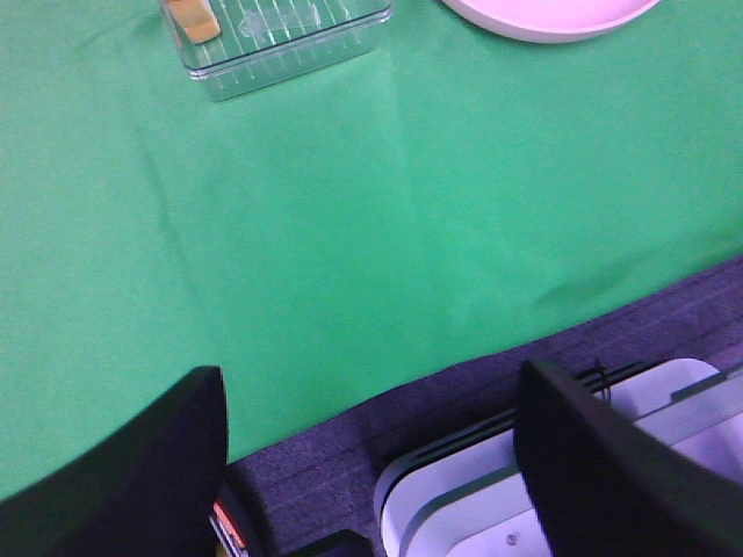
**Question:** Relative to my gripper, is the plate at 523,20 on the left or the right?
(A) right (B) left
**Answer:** A

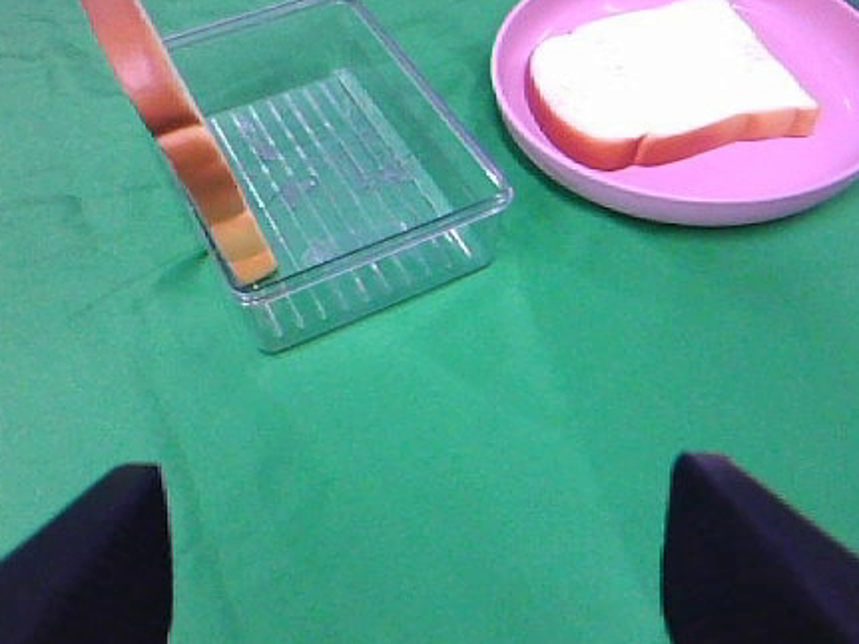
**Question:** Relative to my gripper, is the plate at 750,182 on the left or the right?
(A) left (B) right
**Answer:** B

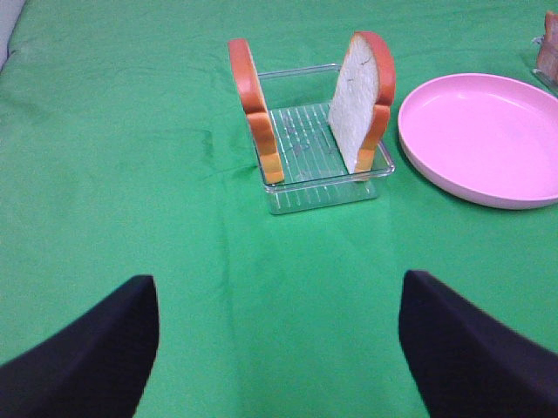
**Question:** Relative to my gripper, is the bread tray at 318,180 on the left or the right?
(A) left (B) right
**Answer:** B

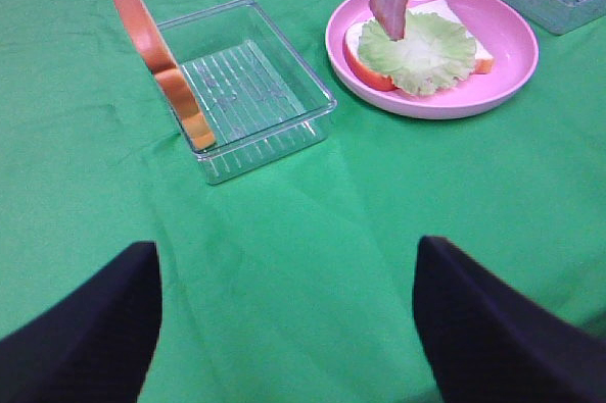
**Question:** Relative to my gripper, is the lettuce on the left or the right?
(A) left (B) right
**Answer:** B

